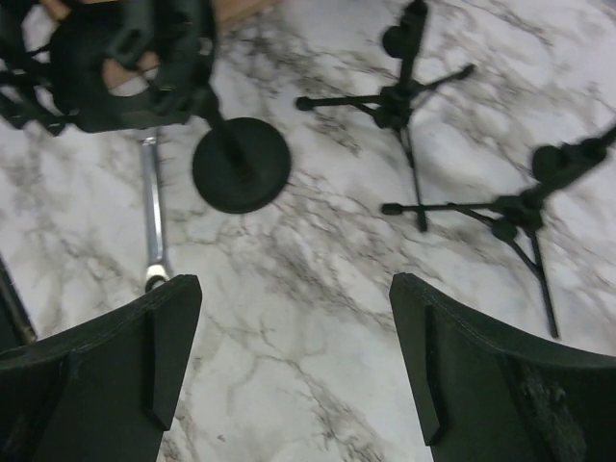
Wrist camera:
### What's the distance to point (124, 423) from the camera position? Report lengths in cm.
8.8

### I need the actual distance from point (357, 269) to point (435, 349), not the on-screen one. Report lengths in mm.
269

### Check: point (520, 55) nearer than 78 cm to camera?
Yes

